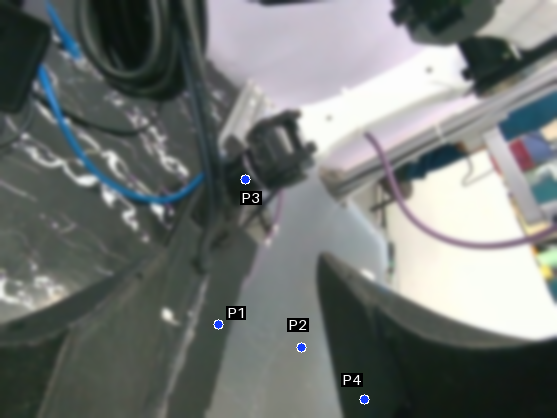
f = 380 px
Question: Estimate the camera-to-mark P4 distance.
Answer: 9.1 cm

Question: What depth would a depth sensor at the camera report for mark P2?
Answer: 54.3 cm

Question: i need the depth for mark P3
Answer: 50.7 cm

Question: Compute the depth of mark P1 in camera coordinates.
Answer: 43.7 cm

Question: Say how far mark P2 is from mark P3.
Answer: 25.5 cm

